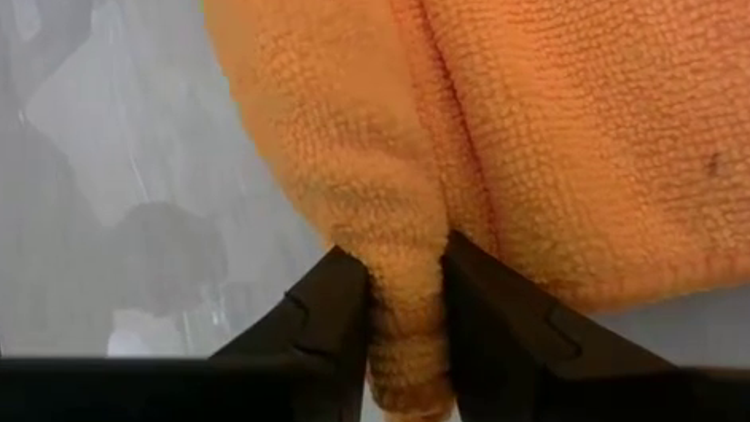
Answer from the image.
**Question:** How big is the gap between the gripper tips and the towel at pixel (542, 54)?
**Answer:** 1.8 inches

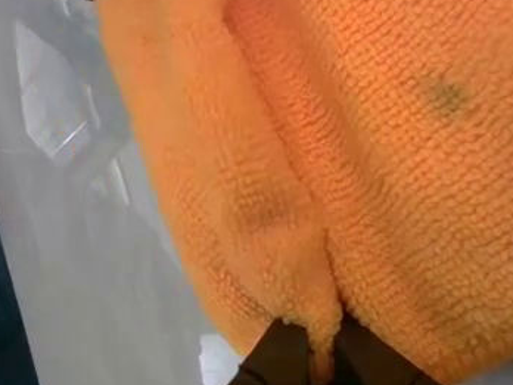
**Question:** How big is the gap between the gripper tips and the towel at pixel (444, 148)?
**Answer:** 1.9 inches

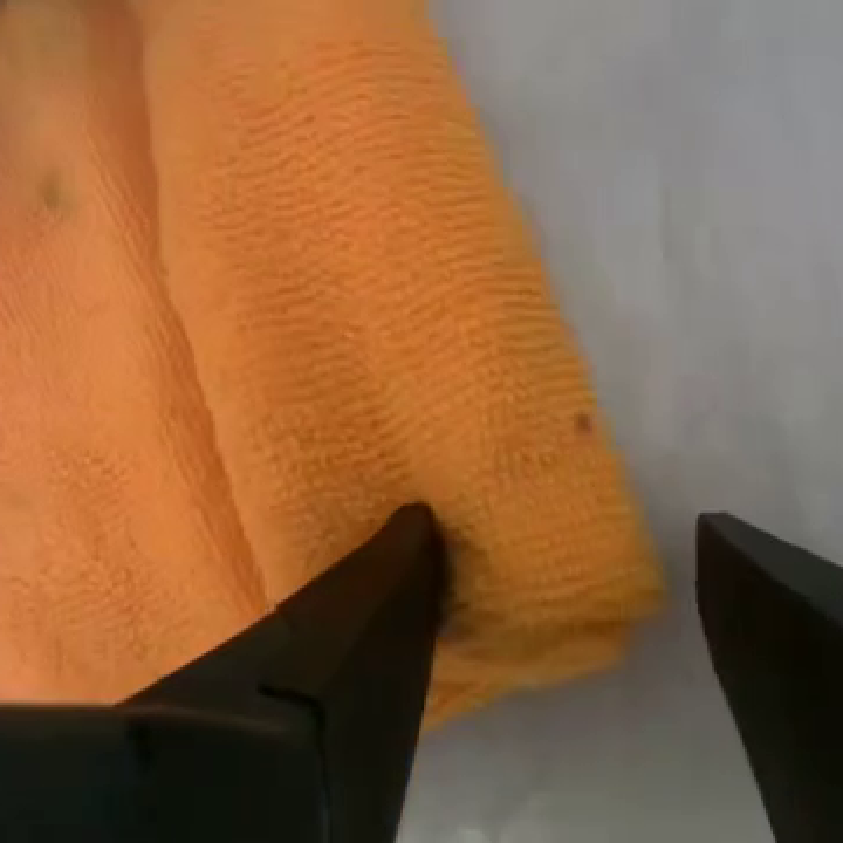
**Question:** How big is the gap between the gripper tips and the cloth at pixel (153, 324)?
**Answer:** 3.1 inches

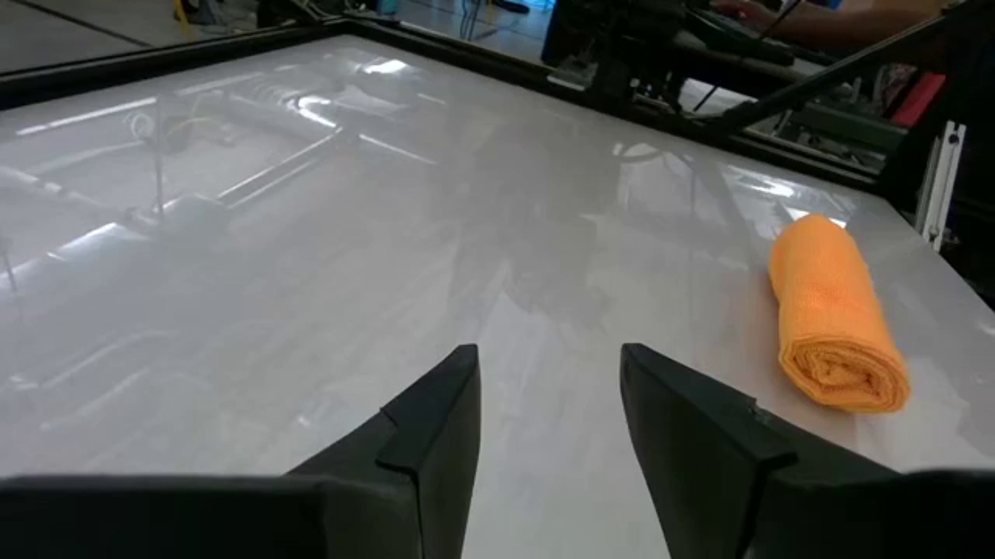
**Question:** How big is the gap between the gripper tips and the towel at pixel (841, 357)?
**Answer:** 8.3 inches

